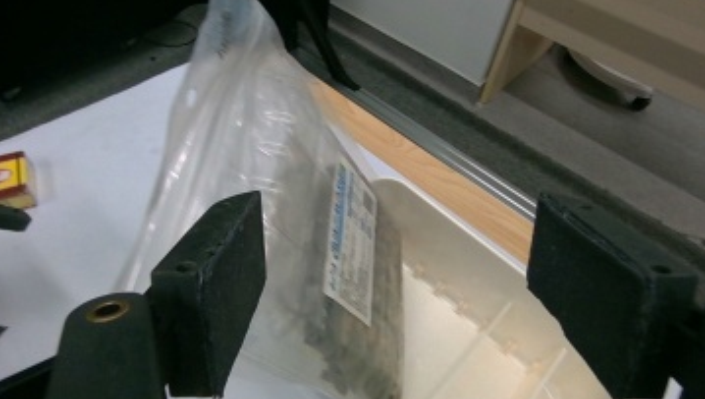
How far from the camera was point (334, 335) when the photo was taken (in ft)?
0.761

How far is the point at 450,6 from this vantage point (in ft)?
4.593

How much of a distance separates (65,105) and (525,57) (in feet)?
5.359

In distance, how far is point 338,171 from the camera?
270 mm

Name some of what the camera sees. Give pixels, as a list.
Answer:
- clear plastic bag (270, 223)

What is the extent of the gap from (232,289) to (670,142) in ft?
6.033

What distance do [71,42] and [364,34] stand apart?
1.030 meters

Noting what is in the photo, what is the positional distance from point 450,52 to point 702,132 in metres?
0.985

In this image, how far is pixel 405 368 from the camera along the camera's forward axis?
0.351 m

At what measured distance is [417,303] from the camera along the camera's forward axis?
0.386 meters

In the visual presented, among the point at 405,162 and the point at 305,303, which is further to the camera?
the point at 405,162

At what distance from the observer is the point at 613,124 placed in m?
1.528

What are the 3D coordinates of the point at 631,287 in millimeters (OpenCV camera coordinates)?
(45, 14, 67)

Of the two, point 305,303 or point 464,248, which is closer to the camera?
point 305,303

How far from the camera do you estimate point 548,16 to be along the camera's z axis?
124.4 centimetres

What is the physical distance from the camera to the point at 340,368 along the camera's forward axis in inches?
9.63

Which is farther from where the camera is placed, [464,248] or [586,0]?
[586,0]

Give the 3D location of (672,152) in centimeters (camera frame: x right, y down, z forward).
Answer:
(112.0, -16.4, 145.6)
